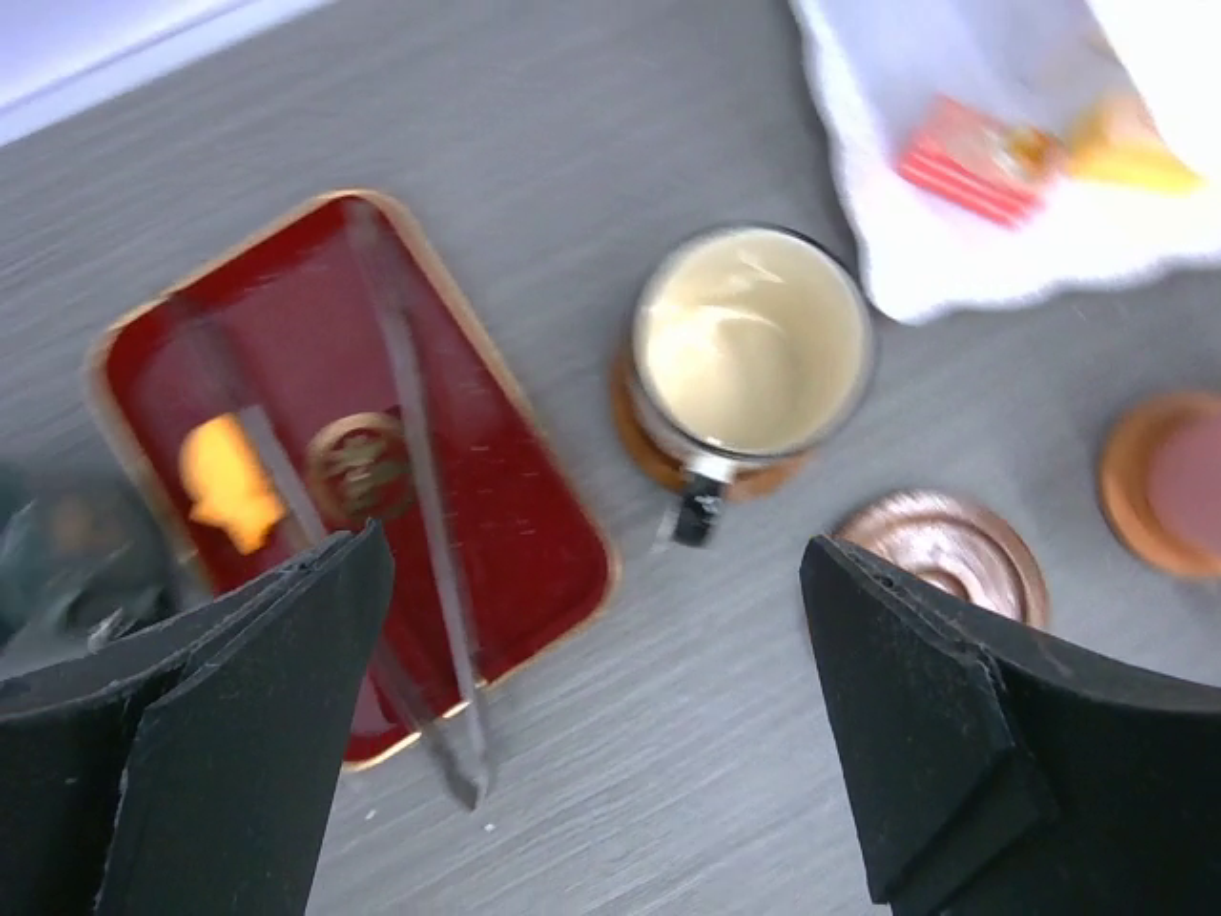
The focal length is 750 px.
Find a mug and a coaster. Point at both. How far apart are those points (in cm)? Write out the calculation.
Mug: pixel (752, 334), depth ≈ 33.8 cm
Coaster: pixel (951, 542), depth ≈ 35.1 cm
Offset in the image plane ≈ 13.6 cm
Depth offset = 35.1 − 33.8 = 1.3 cm
Straight-line distance = √(offset in the image plane² + depth offset²) = √(13.6² + 1.3²) = 13.7 cm
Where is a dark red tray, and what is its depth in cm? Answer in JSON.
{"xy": [290, 304], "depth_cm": 36.8}
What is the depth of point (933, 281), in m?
0.361
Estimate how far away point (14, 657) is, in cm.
27.8
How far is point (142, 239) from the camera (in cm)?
37.7
